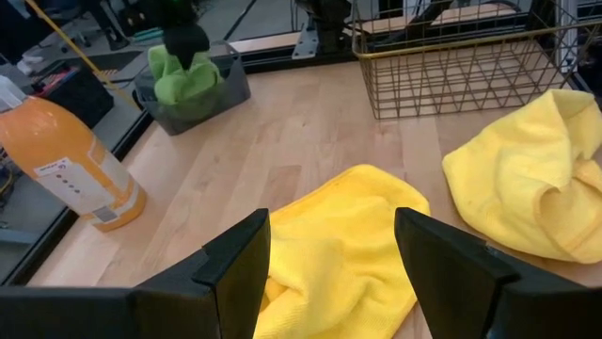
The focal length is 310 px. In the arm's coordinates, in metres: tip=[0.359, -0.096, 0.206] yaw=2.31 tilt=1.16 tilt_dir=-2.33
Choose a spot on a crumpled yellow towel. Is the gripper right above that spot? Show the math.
Crumpled yellow towel: at (340, 254)
Where the gripper would land: below the image
Gap right in the image ≈ -0.006 m
Gap up in the image ≈ 0.096 m
Image right, in the arm's axes = (cos(yaw), sin(yaw)) = (cos(2.31), sin(2.31)) = (-0.674, 0.739)
Image up, in the arm's axes = (-sin(yaw), cos(yaw)) = (-0.739, -0.674)
Move = gap right × image right + gap up × image up = -0.006 × (-0.674, 0.739) + 0.096 × (-0.739, -0.674) = (-0.067, -0.069) m
New position = tip + move = (0.359, -0.096) + (-0.067, -0.069) = (0.292, -0.165) m
Length of the move = √((-0.067)² + (-0.069)²) = 0.096 m
Lined up (within 0.02 m)? 0.096 ≥ 0.02, so no
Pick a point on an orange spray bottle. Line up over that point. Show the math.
Orange spray bottle: at (65, 161)
Where the gripper would land: below the image
Gap right in the image ≈ -0.311 m
Gap up in the image ≈ 0.199 m
Image right, in the arm's axes = (cos(yaw), sin(yaw)) = (cos(2.31), sin(2.31)) = (-0.674, 0.739)
Image up, in the arm's axes = (-sin(yaw), cos(yaw)) = (-0.739, -0.674)
Move = gap right × image right + gap up × image up = -0.311 × (-0.674, 0.739) + 0.199 × (-0.739, -0.674) = (0.063, -0.364) m
New position = tip + move = (0.359, -0.096) + (0.063, -0.364) = (0.422, -0.460) m
Length of the move = √(0.063² + (-0.364)²) = 0.369 m
Already lined up (within 0.02 m)? 0.369 ≥ 0.02, so no
